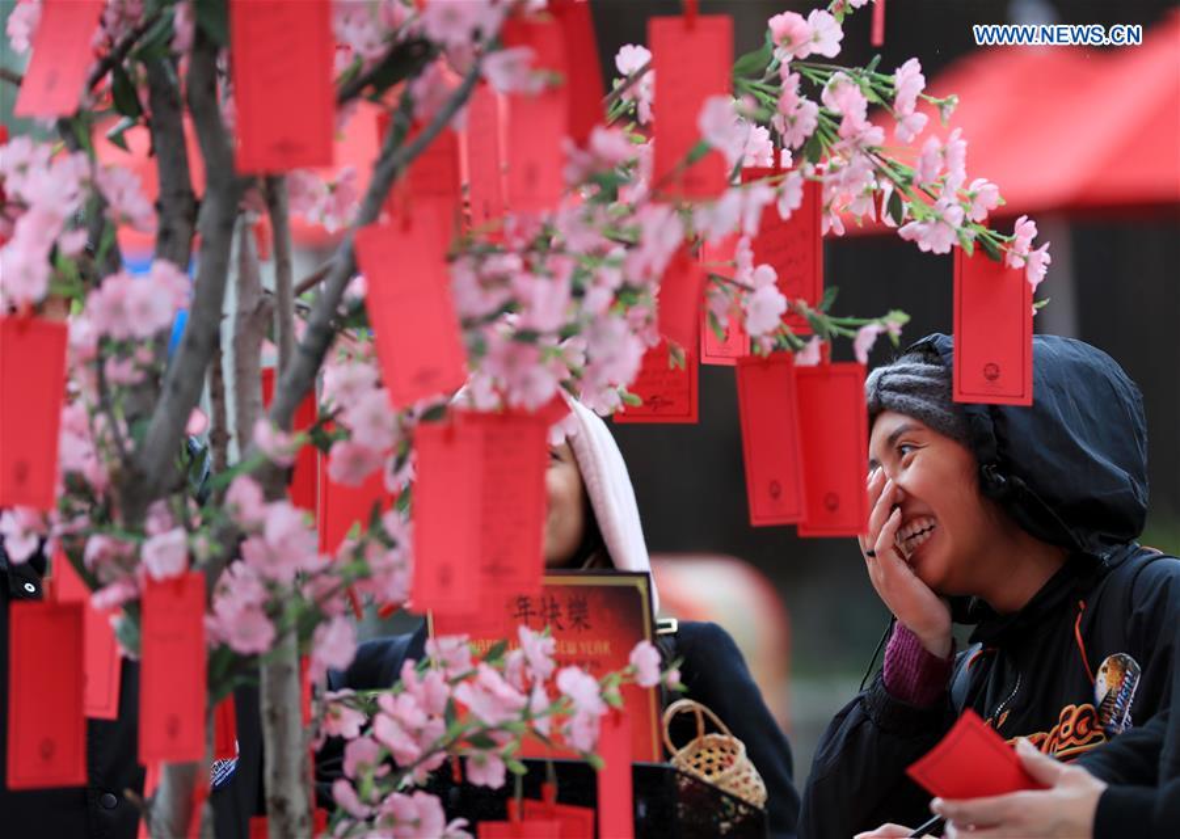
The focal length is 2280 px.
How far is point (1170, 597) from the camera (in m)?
2.008
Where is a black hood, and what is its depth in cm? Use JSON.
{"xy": [1063, 446], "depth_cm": 213.2}
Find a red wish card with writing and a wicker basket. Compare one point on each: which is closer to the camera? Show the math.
Red wish card with writing: at (172, 670), depth ≈ 150.9 cm
Wicker basket: at (715, 755), depth ≈ 197.4 cm
Comparison: 150.9 < 197.4
Closer: red wish card with writing
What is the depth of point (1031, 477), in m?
2.138
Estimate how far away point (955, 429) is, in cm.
220.9
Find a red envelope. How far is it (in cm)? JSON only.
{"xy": [536, 122], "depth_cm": 151.1}
